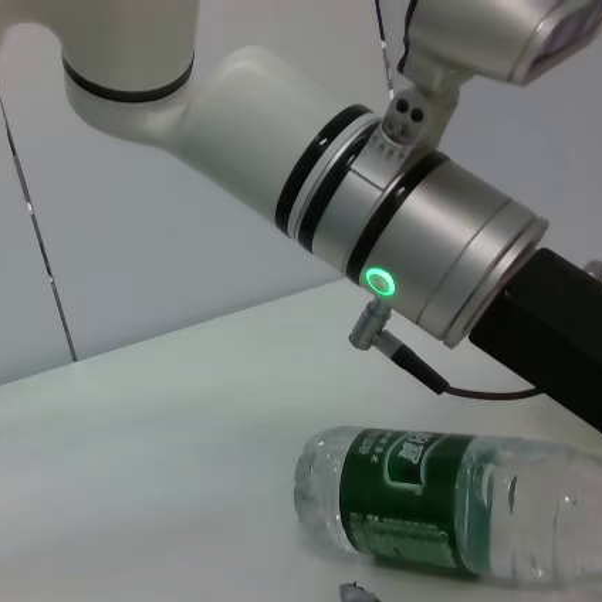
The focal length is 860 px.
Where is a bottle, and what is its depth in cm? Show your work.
Position in the image: (513, 510)
Edge pixels: (460, 570), (469, 436)
Span in pixels = sqrt((469 - 460)**2 + (570 - 436)**2) = 134 px
True span ~ 5.7 cm
Distance from the camera = focal length * true span / span in pixels = 860 * 5.7 / 134 = 36.6 cm
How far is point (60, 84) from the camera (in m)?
0.826
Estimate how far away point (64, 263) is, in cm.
86.8
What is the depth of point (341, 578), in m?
0.405
